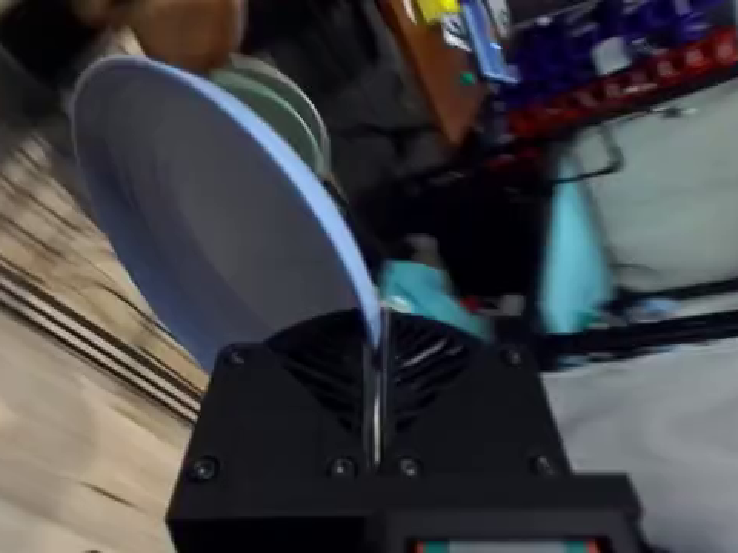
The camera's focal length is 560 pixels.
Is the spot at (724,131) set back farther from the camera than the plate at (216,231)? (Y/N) Y.
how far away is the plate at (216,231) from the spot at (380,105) It comes to 297.7cm.
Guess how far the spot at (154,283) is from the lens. About 25.6cm.
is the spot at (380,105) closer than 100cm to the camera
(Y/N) N.
